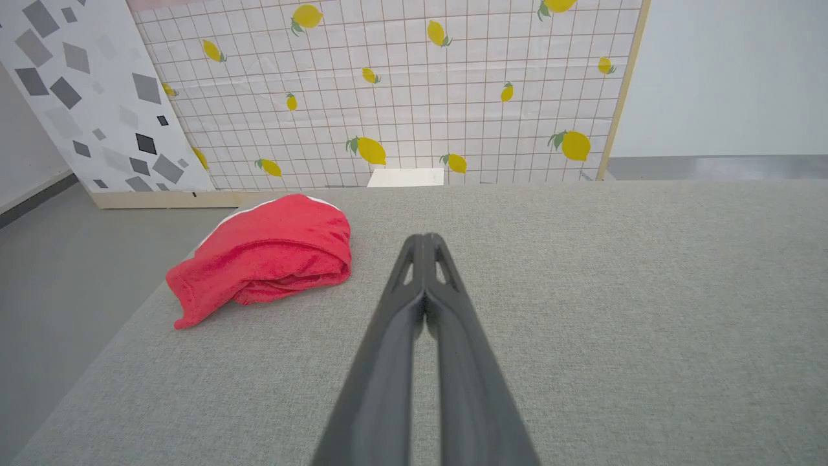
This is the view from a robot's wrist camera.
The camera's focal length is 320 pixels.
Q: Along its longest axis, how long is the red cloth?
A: 17.6 cm
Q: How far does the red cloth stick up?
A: 5.7 cm
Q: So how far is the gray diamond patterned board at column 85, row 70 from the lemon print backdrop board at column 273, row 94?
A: 56.8 cm
